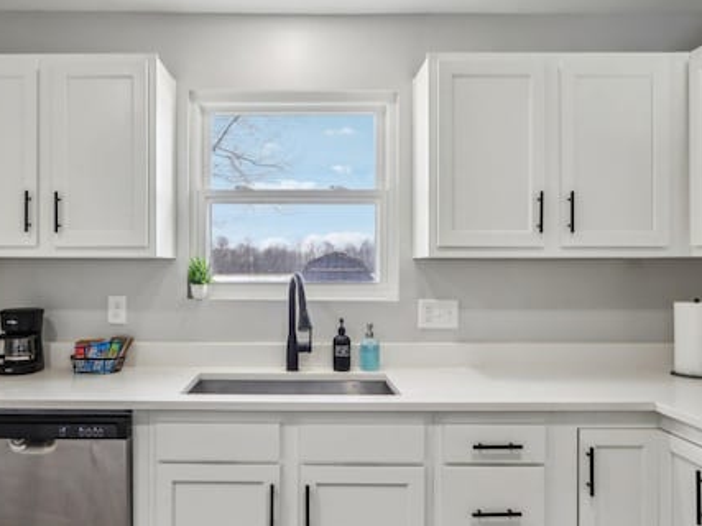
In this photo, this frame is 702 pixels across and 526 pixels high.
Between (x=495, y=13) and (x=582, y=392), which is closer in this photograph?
(x=582, y=392)

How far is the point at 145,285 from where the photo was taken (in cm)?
258

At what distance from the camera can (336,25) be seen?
2.66 m

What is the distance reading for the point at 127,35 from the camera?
2576mm

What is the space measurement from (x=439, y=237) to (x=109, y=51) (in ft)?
5.37

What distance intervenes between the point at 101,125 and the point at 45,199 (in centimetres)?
36

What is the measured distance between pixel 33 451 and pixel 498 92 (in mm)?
2100

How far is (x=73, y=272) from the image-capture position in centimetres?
254

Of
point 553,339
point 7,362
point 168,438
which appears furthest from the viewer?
point 553,339

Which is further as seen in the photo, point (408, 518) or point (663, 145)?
point (663, 145)

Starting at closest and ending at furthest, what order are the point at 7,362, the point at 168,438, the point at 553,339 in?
the point at 168,438 < the point at 7,362 < the point at 553,339

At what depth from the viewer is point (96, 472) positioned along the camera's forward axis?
1879mm

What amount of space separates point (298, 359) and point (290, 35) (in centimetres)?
141

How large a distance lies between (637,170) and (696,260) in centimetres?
64

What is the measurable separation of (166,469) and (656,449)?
5.22 ft

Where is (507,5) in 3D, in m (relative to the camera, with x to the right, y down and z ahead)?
(0.66, -1.10, 2.65)

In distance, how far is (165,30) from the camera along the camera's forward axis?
8.50 ft

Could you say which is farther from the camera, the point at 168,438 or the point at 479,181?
the point at 479,181

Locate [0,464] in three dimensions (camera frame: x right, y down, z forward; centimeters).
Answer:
(-114, 66, 186)

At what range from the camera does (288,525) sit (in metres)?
1.95

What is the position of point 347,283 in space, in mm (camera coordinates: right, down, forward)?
(-20, 93, 2725)

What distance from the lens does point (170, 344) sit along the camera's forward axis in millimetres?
2565

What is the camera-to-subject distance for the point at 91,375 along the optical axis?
2323 millimetres
